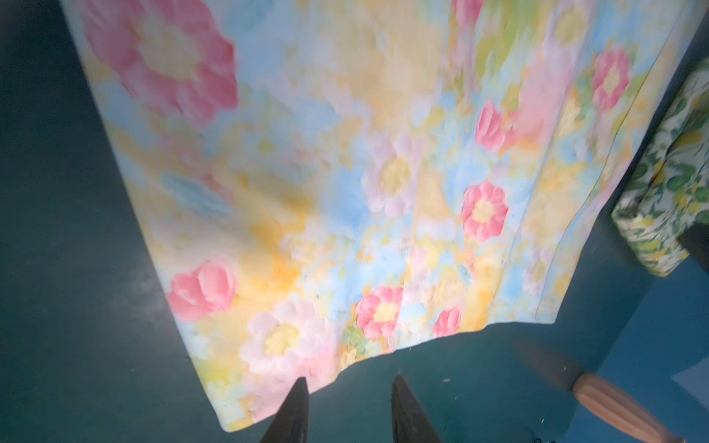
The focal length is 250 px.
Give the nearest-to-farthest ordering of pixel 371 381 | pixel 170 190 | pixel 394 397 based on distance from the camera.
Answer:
pixel 394 397
pixel 170 190
pixel 371 381

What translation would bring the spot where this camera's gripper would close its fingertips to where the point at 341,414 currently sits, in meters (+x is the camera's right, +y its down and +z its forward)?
(-0.007, 0.097, 0.128)

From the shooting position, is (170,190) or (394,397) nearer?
(394,397)

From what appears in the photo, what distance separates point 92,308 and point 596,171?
39.8 centimetres

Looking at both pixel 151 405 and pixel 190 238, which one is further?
pixel 151 405

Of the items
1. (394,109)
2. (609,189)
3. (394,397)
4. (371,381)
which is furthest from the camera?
(609,189)

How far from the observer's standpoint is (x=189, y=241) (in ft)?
0.393

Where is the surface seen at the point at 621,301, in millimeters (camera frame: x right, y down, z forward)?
(487, 107, 445)

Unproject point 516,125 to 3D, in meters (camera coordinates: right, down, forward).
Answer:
(0.123, -0.078, 0.184)

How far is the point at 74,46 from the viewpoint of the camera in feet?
0.303

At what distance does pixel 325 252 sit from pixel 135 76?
111mm

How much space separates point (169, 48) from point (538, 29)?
21.5 cm

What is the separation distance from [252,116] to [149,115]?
39 millimetres

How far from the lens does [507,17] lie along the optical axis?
0.153 m

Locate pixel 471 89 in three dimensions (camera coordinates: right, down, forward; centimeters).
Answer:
(7.7, -8.9, 15.8)

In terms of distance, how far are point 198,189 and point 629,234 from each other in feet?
1.563

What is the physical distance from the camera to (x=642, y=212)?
296 mm

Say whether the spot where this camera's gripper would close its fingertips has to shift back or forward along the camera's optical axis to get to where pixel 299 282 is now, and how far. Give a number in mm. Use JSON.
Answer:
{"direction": "forward", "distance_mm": 59}

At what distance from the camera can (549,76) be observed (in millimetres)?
181

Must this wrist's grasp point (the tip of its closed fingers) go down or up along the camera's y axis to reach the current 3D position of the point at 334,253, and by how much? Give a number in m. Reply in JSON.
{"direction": "up", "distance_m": 0.041}

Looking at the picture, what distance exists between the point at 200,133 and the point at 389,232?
11.8 cm

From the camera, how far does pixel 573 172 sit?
231 millimetres

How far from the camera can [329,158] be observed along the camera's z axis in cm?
13.4

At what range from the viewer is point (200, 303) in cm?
13.0

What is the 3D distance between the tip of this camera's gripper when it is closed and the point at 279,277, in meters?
0.073

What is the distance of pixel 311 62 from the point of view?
0.380 ft
